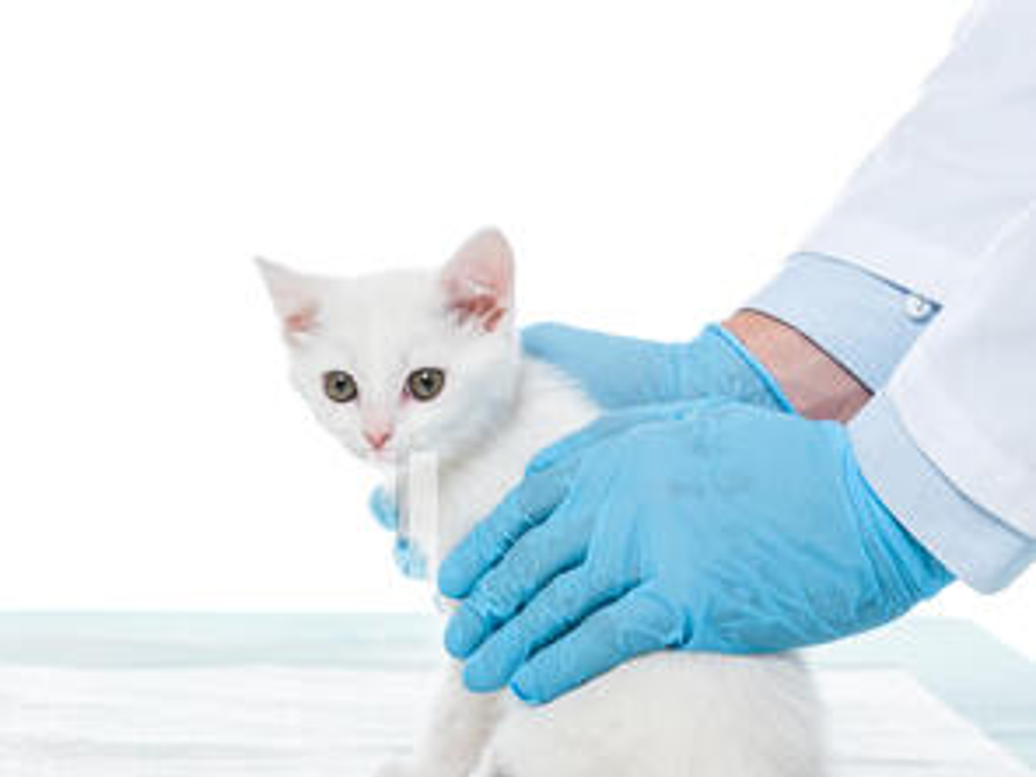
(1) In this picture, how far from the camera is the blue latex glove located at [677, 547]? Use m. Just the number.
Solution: 1.001
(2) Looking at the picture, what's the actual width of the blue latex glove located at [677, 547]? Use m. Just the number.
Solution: 0.092
